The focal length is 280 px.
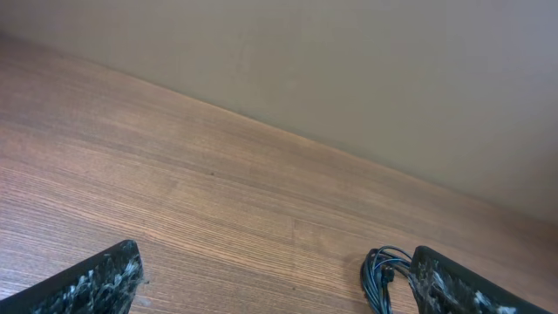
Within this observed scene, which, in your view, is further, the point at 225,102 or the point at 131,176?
the point at 225,102

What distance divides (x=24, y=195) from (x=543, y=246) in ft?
2.957

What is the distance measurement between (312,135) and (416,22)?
11.78 inches

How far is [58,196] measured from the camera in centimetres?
28.6

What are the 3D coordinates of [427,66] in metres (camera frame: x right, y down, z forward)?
(0.295, -0.183, 0.564)

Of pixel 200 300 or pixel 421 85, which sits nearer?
pixel 200 300

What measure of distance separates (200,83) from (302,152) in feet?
0.851

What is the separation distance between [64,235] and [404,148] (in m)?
0.638

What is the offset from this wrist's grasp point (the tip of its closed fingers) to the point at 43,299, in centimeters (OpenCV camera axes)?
(-4.8, -0.4, -3.7)

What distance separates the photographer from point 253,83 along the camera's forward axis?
0.594 meters

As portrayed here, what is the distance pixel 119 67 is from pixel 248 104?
0.275m

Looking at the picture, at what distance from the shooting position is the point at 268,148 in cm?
52.8

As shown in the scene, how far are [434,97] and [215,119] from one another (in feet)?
1.499

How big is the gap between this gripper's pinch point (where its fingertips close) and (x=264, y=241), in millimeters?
250

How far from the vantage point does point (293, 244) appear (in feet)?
1.138

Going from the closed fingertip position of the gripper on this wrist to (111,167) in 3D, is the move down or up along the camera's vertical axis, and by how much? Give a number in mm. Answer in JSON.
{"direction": "up", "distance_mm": 22}

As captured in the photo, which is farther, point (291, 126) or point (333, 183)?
point (291, 126)

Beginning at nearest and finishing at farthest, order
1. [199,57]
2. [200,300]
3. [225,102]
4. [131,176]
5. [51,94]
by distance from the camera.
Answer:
[200,300]
[131,176]
[51,94]
[199,57]
[225,102]

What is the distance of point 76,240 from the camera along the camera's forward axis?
255 millimetres

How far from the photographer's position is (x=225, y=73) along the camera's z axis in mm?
585

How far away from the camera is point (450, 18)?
1.704 feet

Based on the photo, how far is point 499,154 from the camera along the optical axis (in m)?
0.656

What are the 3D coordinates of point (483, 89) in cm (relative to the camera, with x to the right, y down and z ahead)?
(42.1, -14.2, 58.2)

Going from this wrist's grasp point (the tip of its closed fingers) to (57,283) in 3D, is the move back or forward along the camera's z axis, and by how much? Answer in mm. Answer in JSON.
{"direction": "back", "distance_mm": 32}

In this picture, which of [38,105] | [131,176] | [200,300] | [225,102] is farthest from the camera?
[225,102]

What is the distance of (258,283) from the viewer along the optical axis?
285 millimetres

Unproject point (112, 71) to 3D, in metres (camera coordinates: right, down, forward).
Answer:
(-0.336, -0.171, 0.561)
